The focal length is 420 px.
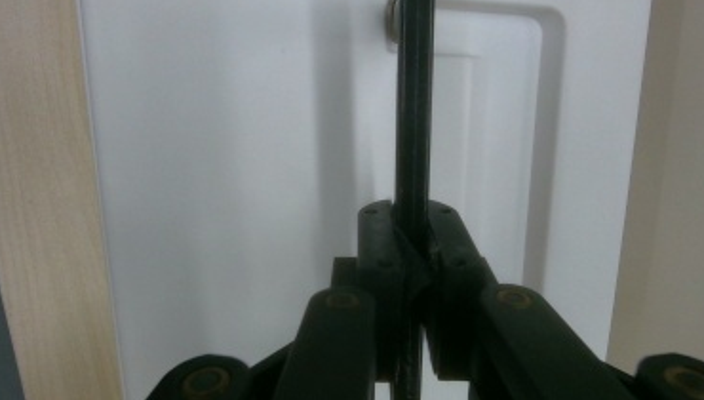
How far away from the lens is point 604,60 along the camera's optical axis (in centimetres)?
23.6

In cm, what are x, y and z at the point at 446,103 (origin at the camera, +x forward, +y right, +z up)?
(22.6, 5.2, 5.3)

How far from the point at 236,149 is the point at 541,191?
18.0 centimetres

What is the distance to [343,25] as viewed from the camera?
20.7 cm

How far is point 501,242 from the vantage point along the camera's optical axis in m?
0.25

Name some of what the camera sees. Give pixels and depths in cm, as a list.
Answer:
- handle bar [413, 101]: 9.2 cm
- white lid [231, 149]: 21.2 cm

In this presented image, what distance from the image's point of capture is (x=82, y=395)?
226mm

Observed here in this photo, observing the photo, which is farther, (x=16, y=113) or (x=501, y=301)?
(x=16, y=113)

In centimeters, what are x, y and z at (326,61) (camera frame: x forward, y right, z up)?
(21.0, -1.3, 7.0)

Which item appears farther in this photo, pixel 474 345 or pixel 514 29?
pixel 514 29

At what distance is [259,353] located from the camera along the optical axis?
239mm

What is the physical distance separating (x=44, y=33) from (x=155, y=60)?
4.5cm

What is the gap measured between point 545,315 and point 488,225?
0.19m

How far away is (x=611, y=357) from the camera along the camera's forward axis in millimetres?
288

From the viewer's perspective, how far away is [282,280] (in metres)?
0.23

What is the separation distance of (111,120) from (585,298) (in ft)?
0.98

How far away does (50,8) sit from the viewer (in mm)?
185

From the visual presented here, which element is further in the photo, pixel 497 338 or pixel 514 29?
pixel 514 29
